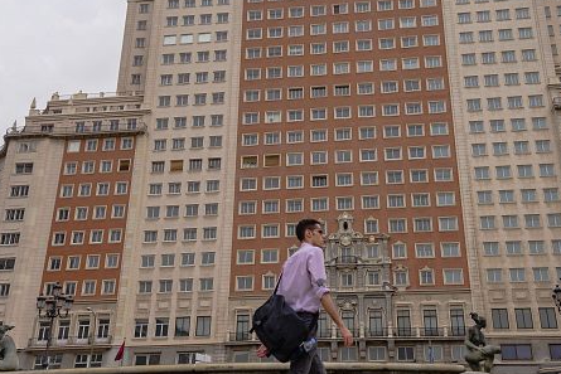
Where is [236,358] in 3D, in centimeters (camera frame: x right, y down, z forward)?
(-376, 1478, 5647)

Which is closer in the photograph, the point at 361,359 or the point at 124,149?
the point at 361,359

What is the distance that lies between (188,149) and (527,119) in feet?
112

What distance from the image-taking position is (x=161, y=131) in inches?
2629

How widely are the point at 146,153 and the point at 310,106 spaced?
17633 millimetres

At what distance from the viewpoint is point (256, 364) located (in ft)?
35.0

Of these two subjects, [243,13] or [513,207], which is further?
[243,13]

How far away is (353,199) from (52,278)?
2953 cm

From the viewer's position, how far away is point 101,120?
68396 mm

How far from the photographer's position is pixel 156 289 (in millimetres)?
60572

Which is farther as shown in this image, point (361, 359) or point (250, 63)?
point (250, 63)

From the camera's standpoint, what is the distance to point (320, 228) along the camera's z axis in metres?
6.37

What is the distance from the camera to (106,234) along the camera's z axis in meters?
62.9

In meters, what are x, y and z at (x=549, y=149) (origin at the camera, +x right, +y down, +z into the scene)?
(25.64, -3.61, 58.86)

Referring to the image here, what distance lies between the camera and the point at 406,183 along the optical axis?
60.0 metres

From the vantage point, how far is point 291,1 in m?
70.4

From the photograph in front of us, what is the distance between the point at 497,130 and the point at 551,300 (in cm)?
1677

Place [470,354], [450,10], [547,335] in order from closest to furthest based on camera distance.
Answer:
1. [470,354]
2. [547,335]
3. [450,10]

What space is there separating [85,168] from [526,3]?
49352 mm

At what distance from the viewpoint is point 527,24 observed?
209 feet

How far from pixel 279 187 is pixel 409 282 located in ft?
50.8

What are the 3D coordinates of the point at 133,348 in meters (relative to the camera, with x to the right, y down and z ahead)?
(-13.09, 14.28, 58.53)

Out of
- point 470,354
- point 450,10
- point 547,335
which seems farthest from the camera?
point 450,10
